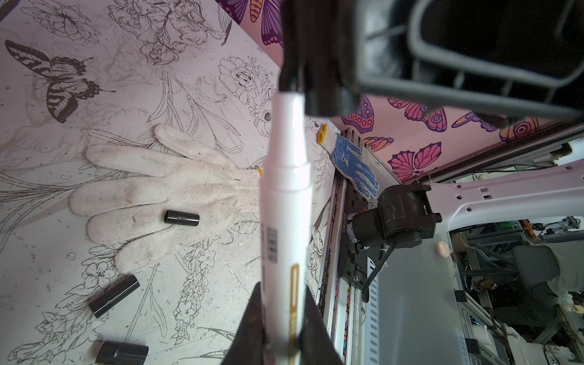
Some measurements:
Find the white barrel. Give the pixel, then the depth in cm. If it isn't there, say "n/a".
286,189, 4.7 cm

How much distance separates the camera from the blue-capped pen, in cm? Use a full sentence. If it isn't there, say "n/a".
n/a

